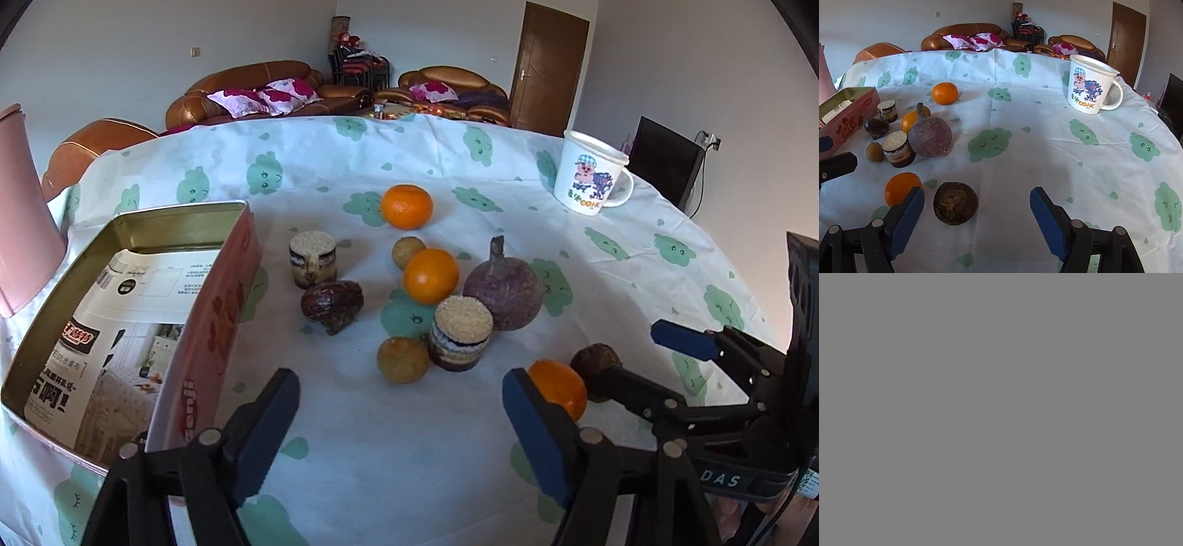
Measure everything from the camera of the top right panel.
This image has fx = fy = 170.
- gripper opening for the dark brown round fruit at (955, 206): 1.5 in
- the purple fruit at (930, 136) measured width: 1.8 in
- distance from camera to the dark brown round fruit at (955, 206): 4.9 in
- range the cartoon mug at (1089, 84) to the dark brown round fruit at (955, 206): 11.0 in
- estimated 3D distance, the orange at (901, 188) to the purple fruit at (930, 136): 2.3 in
